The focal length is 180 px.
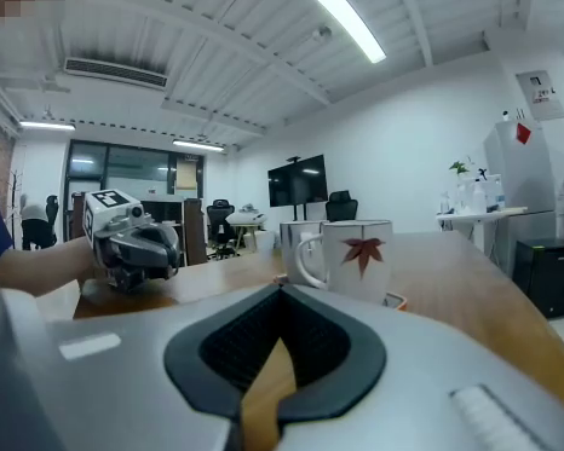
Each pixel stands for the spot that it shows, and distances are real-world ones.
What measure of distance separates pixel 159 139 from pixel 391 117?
16.183ft

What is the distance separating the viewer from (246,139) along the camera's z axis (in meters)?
4.331

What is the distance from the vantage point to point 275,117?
3.426 m

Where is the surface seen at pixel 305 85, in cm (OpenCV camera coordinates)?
(36.3, -210.3, 225.0)

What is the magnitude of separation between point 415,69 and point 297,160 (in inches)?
94.61

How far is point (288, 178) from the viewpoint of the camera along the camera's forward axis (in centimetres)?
308.0

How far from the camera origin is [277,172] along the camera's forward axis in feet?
10.686

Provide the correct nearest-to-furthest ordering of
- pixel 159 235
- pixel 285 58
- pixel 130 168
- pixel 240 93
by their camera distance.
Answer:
pixel 159 235, pixel 285 58, pixel 240 93, pixel 130 168

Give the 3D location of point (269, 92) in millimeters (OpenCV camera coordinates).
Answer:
(-223, -2267, 2616)

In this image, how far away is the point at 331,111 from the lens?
2736 mm

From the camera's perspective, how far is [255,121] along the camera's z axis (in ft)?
11.666

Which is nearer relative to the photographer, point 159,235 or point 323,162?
point 159,235

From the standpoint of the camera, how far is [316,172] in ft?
8.729

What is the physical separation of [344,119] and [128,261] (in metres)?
3.214

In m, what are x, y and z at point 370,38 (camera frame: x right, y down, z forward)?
(0.893, -1.798, 1.115)

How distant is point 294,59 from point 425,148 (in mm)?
2148

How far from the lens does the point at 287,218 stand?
3.578m

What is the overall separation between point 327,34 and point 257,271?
212.5 centimetres

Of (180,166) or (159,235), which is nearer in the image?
(159,235)

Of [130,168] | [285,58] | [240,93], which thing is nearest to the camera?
[285,58]

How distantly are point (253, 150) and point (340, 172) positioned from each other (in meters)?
2.473

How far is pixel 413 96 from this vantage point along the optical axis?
5.879ft

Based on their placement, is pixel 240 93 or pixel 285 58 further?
pixel 240 93
